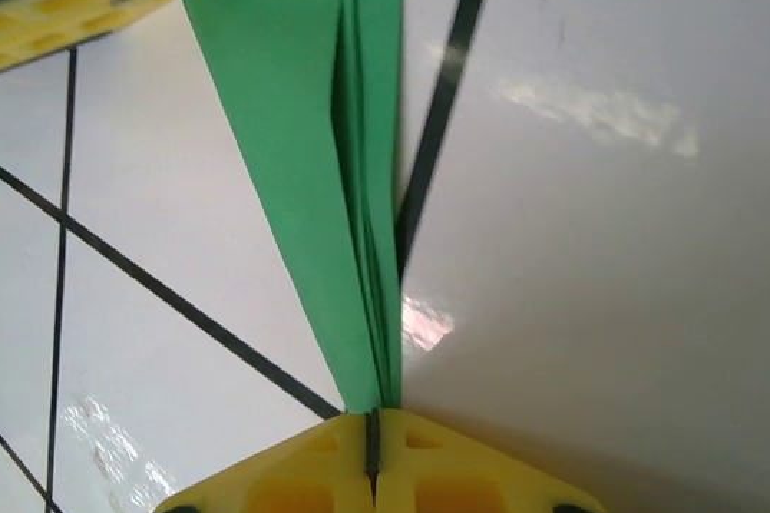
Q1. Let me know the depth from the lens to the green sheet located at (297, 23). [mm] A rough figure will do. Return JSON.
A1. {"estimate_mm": 90}

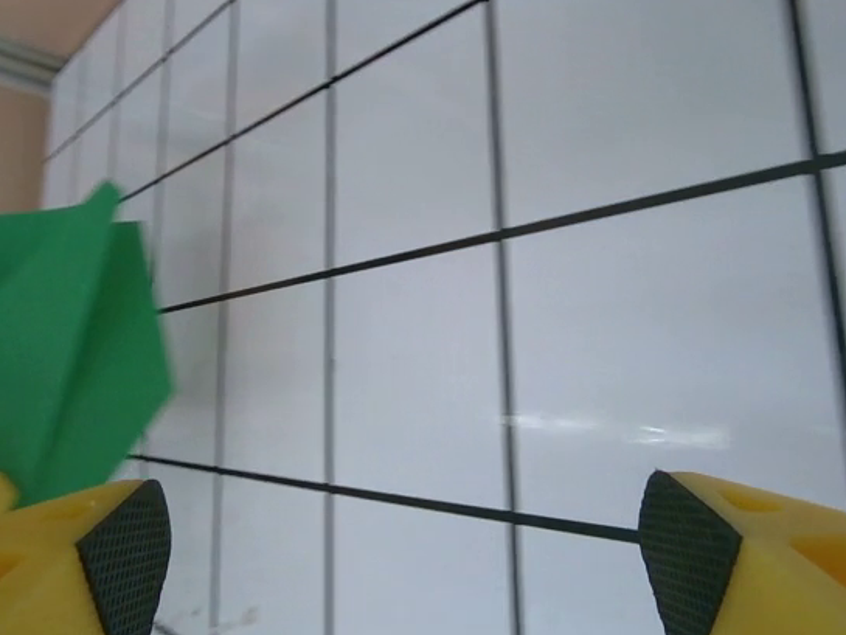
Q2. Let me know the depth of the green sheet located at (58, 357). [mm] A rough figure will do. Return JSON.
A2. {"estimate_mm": 273}

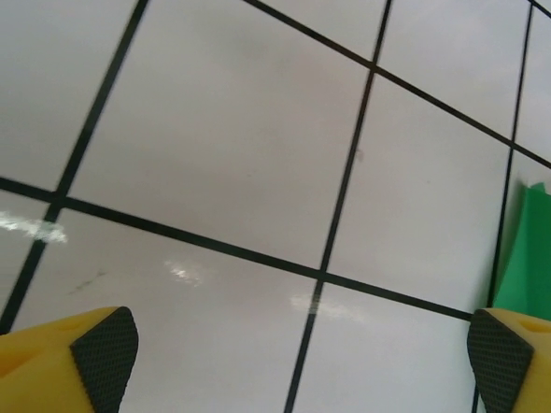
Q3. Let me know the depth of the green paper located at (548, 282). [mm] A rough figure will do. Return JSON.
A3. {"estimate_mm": 198}

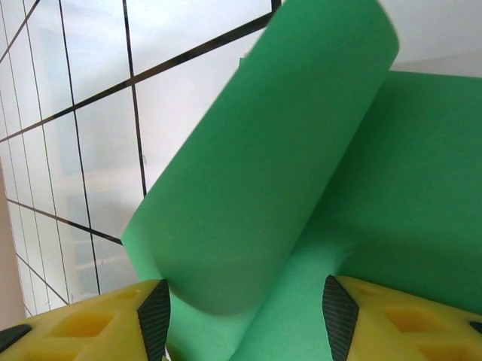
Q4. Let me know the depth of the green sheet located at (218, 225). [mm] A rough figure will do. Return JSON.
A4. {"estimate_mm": 79}

